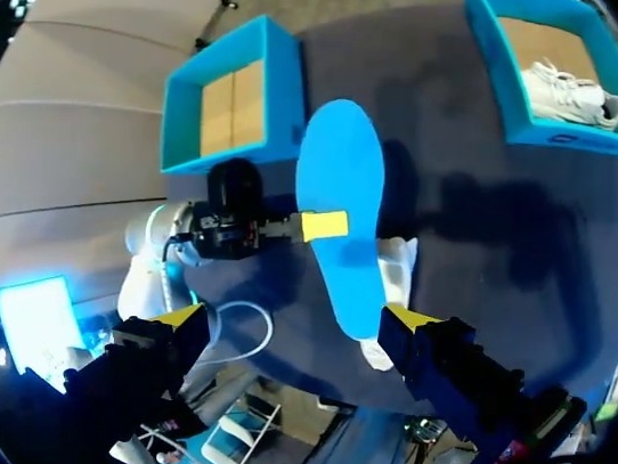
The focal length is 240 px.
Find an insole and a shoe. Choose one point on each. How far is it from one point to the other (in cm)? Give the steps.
Insole: pixel (341, 202), depth ~ 21.9 cm
Shoe: pixel (392, 273), depth ~ 36.4 cm
Difference in the image plane ~ 15.5 cm
Depth difference = 36.4 - 21.9 = 14.5 cm
Straight-line distance = sqrt(difference in the image plane**2 + depth difference**2) = sqrt(15.5**2 + 14.5**2) = 21.2 cm
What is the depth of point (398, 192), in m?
0.412
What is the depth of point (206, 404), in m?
1.039
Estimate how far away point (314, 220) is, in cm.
21.4
